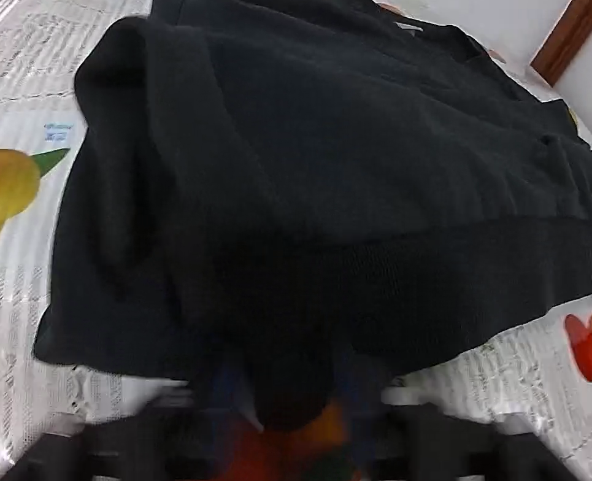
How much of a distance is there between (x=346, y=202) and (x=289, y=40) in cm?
15.8

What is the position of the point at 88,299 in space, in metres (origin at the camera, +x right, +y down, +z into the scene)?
(-0.067, 0.020, 0.108)

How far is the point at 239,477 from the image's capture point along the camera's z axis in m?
0.103

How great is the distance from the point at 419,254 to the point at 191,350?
3.58 inches

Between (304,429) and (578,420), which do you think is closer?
(304,429)

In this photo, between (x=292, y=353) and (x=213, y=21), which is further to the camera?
(x=213, y=21)

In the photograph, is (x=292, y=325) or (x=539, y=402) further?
(x=539, y=402)

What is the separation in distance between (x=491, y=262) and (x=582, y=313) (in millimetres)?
135

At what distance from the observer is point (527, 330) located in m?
0.181

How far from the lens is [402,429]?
7.0cm

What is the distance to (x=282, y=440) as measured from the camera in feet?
0.376

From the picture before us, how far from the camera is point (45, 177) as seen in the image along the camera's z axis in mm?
139

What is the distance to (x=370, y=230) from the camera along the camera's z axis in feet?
0.440

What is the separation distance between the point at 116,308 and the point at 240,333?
41 mm

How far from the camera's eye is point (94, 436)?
2.57 inches

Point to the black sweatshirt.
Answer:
[323,146]

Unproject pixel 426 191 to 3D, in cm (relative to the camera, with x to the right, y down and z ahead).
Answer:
(5.3, -1.9, 14.7)

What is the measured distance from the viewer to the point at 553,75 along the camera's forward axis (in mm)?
649
